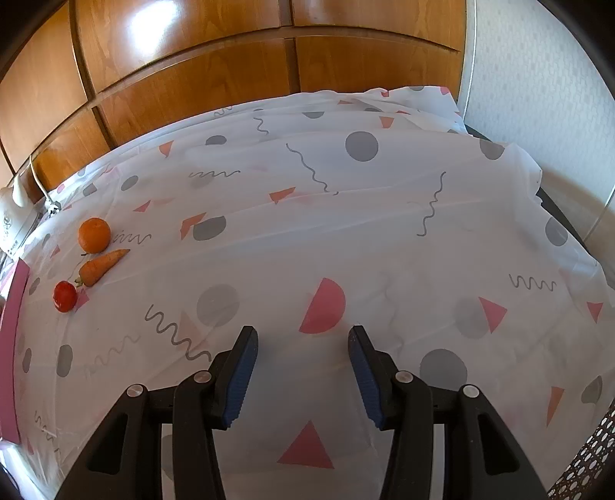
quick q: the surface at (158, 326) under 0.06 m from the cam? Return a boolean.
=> false
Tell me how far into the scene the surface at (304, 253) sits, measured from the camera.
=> around 0.158 m
